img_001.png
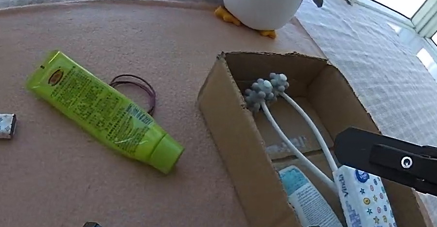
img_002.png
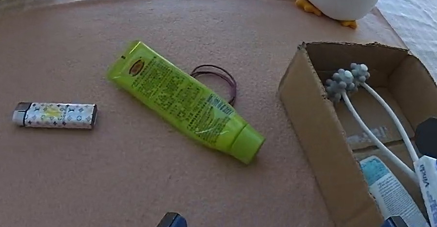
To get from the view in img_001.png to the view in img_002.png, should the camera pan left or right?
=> Left
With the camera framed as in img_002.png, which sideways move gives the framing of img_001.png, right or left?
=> Right
